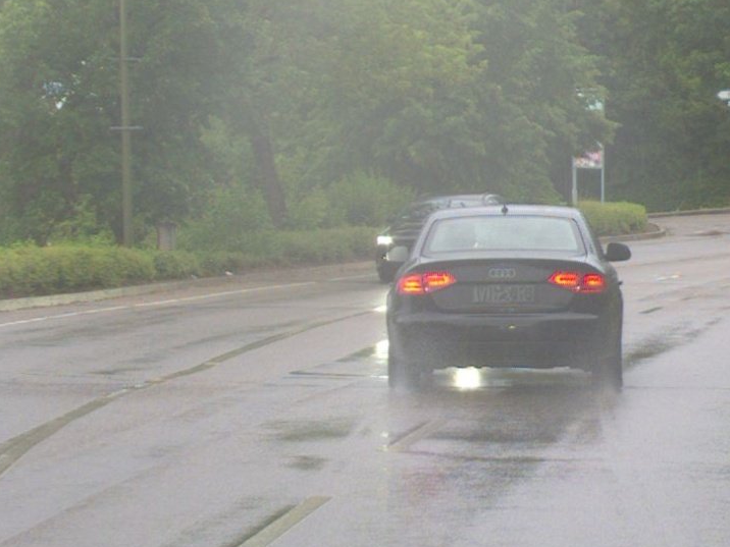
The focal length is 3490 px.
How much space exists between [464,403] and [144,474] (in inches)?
228

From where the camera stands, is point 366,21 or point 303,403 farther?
point 366,21

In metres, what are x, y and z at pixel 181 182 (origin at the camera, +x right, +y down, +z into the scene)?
(-3.04, -1.50, 58.53)

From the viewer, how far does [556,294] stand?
24.7 m

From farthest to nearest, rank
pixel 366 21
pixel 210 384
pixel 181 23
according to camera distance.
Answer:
pixel 366 21, pixel 181 23, pixel 210 384

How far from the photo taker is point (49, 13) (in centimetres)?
5680

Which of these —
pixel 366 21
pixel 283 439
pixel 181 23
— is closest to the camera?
pixel 283 439

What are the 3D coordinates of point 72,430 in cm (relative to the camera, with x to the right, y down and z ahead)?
(-169, 90, 2037)

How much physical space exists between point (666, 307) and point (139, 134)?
31389 millimetres

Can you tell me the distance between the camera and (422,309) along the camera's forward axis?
81.8ft

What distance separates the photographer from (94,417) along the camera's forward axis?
21.4m

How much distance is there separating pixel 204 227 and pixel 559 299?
34.2 meters

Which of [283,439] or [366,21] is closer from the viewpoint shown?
[283,439]

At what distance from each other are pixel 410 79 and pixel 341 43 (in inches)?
439

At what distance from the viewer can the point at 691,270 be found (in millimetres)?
24910

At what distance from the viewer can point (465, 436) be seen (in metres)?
25.0

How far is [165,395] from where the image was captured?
23893mm

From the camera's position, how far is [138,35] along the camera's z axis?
57.5 m

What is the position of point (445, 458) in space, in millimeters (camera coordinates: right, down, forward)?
(571, 1318, 25000)

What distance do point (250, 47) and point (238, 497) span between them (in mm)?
43639

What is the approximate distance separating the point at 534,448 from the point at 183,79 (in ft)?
118

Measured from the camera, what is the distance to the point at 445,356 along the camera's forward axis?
25110 millimetres
